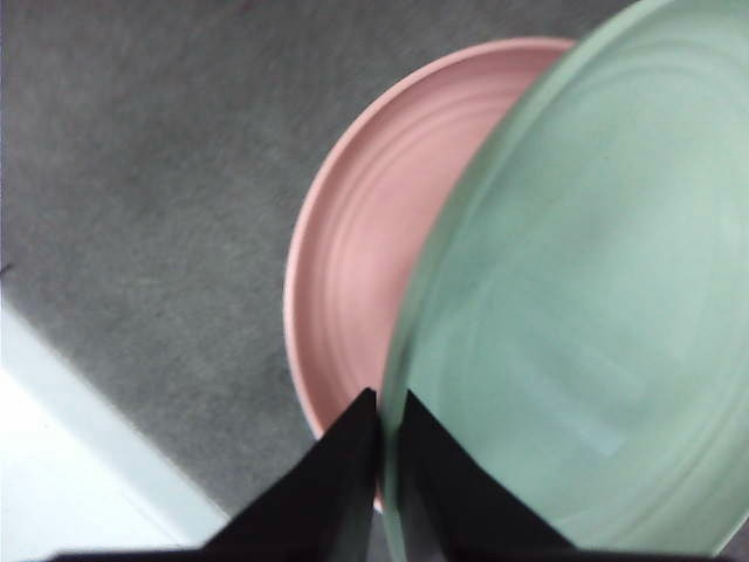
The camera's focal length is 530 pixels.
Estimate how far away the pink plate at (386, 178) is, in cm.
20.2
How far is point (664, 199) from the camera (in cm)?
14.7
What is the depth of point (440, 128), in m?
0.21
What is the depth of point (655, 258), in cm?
15.6
